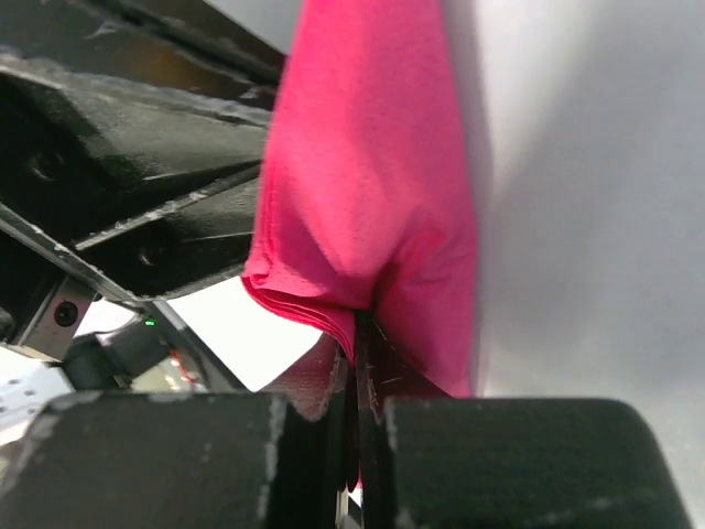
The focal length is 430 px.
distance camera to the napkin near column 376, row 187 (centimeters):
9.9
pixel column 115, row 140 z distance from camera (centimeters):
8.9
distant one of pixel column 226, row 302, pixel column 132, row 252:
pixel column 226, row 302
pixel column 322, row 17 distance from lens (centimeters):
8.2
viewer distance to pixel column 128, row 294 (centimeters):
10.6
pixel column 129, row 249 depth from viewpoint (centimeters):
10.3
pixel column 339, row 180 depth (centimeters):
9.7
